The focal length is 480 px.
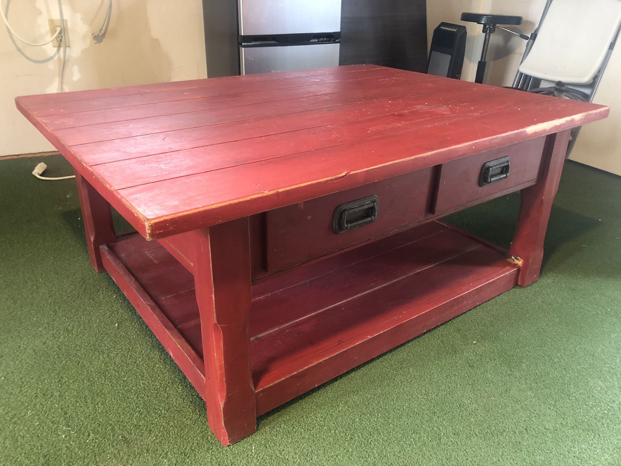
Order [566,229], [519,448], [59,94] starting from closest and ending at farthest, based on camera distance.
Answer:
[519,448], [59,94], [566,229]

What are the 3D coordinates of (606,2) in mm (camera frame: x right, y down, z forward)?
(1437, -1118, 2326)

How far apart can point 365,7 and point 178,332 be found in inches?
102

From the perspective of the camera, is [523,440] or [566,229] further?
[566,229]

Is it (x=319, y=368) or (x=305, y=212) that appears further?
(x=319, y=368)

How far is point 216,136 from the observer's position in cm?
101

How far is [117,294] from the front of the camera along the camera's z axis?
145 cm

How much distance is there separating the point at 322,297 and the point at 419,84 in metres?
0.77

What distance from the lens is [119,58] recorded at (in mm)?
2535

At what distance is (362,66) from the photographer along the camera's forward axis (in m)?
1.87

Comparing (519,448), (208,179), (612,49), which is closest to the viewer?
(208,179)

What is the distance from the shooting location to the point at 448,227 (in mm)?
1739

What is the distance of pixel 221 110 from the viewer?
4.00 ft

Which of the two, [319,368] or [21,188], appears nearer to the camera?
[319,368]

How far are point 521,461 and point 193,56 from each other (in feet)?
8.26

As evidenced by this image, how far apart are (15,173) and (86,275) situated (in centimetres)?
113

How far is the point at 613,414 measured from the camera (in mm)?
1087

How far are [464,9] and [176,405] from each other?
133 inches

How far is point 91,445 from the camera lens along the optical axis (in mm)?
963

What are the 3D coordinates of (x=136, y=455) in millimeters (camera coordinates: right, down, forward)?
(-343, 439, 945)

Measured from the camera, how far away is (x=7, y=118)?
243 cm

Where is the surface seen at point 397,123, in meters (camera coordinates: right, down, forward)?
(0.20, -0.26, 1.12)

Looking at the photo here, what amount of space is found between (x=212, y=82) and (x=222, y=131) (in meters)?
0.59
